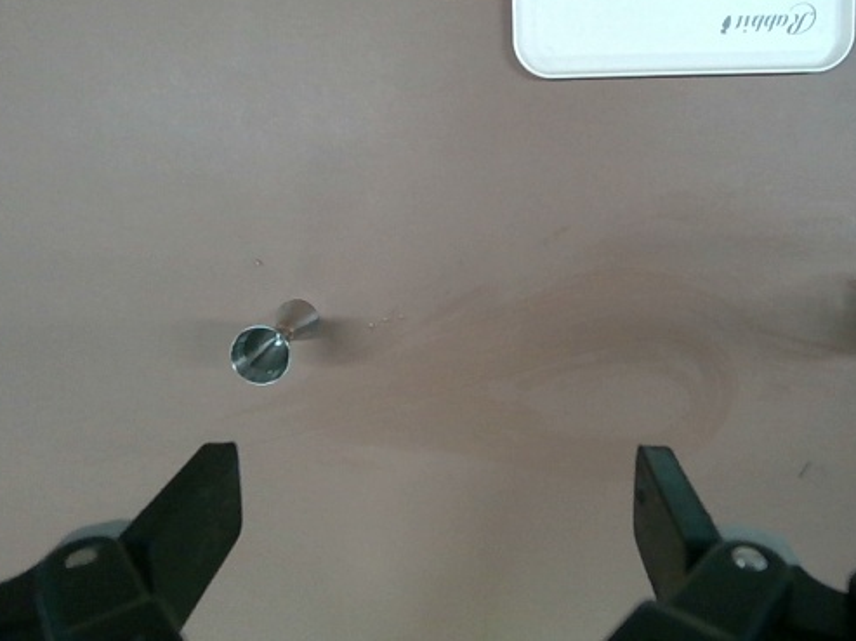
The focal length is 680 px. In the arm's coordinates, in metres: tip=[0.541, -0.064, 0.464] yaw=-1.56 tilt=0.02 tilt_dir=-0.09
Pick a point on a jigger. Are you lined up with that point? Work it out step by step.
Jigger: pixel (263, 346)
Going straight down, the gripper lands at: (468, 263)
Offset right in the image ~ -0.167 m
Offset up in the image ~ -0.053 m
Image right, in the arm's axes = (cos(yaw), sin(yaw)) = (cos(-1.56), sin(-1.56)) = (0.011, -1.000)
Image up, in the arm's axes = (-sin(yaw), cos(yaw)) = (1.000, 0.011)
Move = offset right * image right + offset up * image up = -0.167 * (0.011, -1.000) + (-0.053) * (1.000, 0.011) = (-0.055, 0.166) m
New position = tip + move = (0.541, -0.064) + (-0.055, 0.166) = (0.486, 0.102) m
Distance to move = sqrt((-0.055)**2 + 0.166**2) = 0.175 m
Lined up (within 0.02 m)? 0.175 >= 0.02, so no
